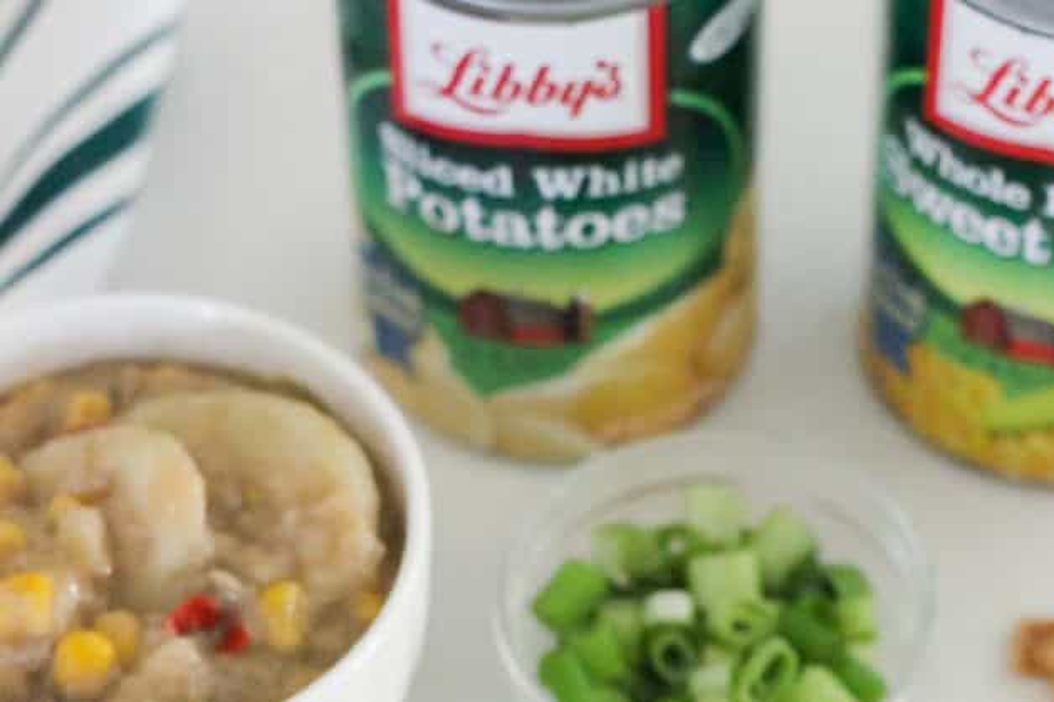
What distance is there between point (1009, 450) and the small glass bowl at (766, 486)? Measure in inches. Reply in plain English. The 3D distance between point (1009, 450) and the small glass bowl at (766, 486) comes to 1.9 in.
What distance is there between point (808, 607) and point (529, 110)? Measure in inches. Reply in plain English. The 3D distance between point (808, 607) and point (529, 110) comes to 4.3 in.
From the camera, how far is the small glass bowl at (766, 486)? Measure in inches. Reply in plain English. The scene depth at the small glass bowl at (766, 486) is 30.5 in.
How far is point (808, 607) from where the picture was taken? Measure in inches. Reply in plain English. The distance from the camera to point (808, 607) is 29.3 in.
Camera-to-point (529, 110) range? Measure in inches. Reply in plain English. The scene depth at point (529, 110) is 28.0 in.
